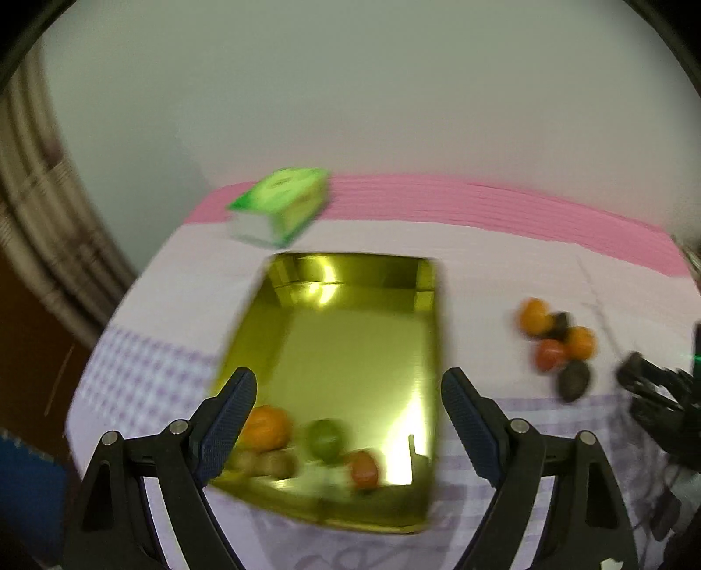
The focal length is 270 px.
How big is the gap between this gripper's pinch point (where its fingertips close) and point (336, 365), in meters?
0.117

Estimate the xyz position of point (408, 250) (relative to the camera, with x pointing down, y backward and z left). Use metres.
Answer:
(-0.061, -0.338, -0.077)

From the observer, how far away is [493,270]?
30.2 centimetres

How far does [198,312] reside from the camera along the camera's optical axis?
0.996 feet

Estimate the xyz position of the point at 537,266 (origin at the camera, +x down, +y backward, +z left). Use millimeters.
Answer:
(-42, -299, -254)

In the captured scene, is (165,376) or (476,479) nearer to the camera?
(476,479)

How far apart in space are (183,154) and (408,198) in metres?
0.526

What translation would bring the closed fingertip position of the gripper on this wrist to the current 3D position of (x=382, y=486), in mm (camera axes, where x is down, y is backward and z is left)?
(111, -40, -26)

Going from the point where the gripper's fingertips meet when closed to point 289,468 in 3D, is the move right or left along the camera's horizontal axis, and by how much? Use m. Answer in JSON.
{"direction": "left", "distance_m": 0.045}

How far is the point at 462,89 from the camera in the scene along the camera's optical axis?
314mm

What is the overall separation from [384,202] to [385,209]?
0.75 inches

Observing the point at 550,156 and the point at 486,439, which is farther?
the point at 550,156

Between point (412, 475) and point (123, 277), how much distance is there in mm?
1237

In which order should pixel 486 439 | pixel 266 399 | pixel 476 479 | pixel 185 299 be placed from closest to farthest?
pixel 486 439, pixel 476 479, pixel 266 399, pixel 185 299

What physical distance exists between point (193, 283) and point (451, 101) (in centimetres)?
49.7

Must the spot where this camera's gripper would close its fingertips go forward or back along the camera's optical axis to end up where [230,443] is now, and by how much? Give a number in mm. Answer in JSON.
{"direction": "back", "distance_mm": 52}

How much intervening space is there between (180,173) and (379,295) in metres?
0.603

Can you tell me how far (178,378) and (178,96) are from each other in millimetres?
559

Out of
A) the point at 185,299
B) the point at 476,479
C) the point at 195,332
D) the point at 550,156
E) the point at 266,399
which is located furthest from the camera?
the point at 550,156

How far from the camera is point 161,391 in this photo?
0.235 metres

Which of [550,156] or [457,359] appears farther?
[550,156]

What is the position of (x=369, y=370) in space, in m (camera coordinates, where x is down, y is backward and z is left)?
(0.066, -0.238, -0.019)

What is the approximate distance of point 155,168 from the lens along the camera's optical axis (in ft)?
1.698

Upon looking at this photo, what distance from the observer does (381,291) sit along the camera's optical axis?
0.969 ft

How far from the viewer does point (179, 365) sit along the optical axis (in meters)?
0.255

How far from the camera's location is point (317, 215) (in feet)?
1.349

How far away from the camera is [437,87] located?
0.323 meters
